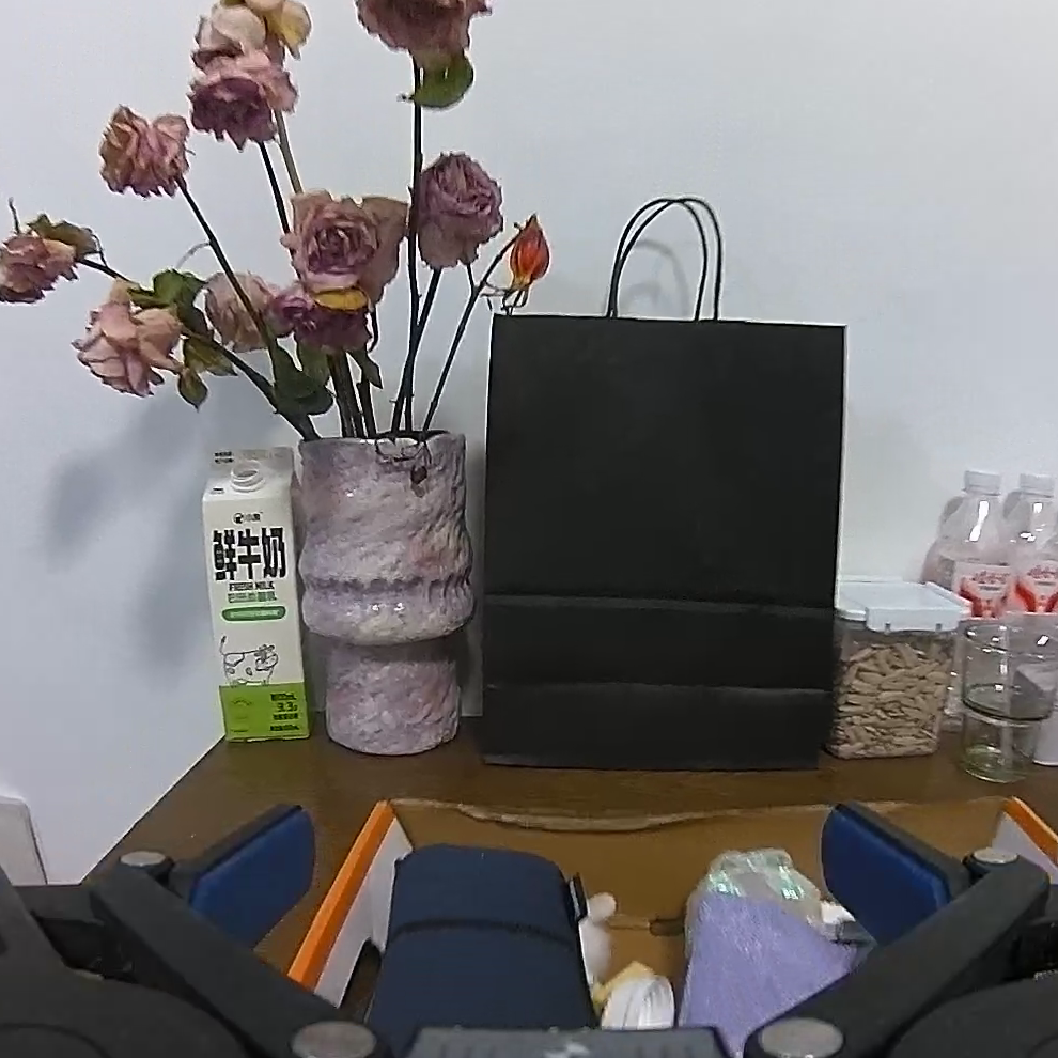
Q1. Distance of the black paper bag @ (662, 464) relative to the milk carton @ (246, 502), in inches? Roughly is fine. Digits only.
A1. 13

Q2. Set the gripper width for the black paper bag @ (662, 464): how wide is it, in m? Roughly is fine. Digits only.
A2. 0.25

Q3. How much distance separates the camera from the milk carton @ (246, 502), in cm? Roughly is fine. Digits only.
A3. 59

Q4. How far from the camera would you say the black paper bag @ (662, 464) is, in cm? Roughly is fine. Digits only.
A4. 56

